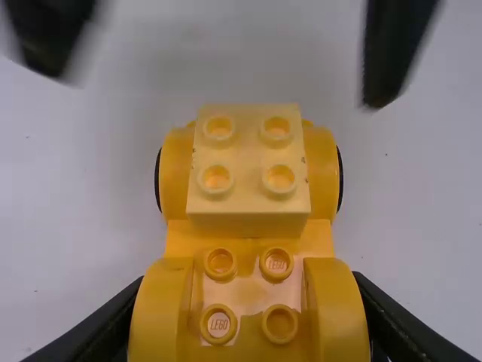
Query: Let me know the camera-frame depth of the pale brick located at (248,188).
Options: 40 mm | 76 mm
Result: 76 mm
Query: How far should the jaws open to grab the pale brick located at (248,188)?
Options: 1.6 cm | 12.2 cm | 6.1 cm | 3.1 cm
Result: 3.1 cm
